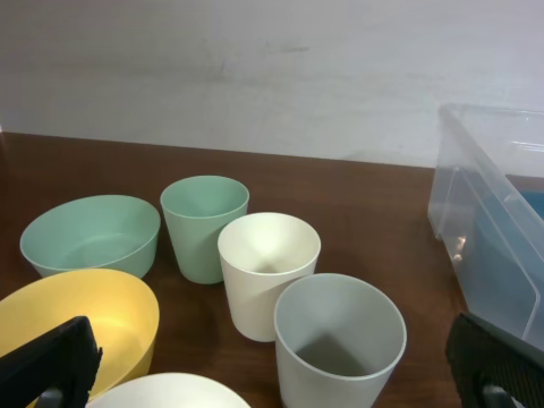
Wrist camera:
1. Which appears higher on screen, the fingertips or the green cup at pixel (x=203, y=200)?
The green cup at pixel (x=203, y=200)
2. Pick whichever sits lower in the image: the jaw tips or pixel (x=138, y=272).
The jaw tips
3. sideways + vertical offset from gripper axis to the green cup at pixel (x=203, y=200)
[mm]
74 millimetres to the left and 87 millimetres down
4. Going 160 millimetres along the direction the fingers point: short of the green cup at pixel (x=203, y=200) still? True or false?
True
